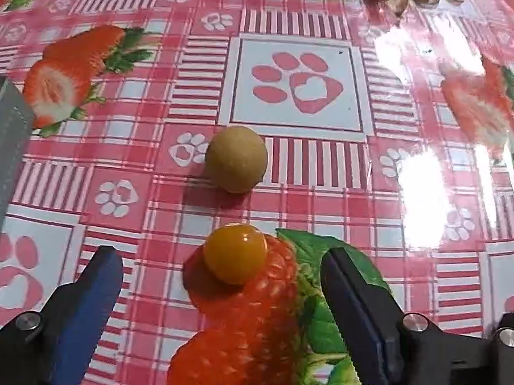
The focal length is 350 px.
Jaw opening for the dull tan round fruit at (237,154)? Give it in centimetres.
2.5 cm
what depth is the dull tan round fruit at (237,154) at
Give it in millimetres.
136 mm
